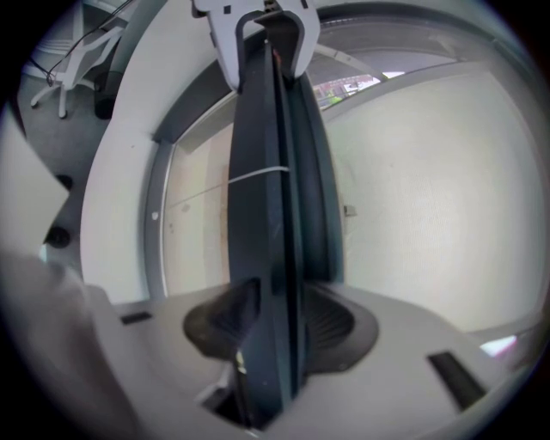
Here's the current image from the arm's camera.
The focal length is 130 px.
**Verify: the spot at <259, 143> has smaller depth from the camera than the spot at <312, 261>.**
No

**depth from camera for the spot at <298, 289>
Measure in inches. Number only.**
4.2

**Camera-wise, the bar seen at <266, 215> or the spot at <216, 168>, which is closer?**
bar seen at <266, 215>

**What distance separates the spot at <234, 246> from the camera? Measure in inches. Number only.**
5.8

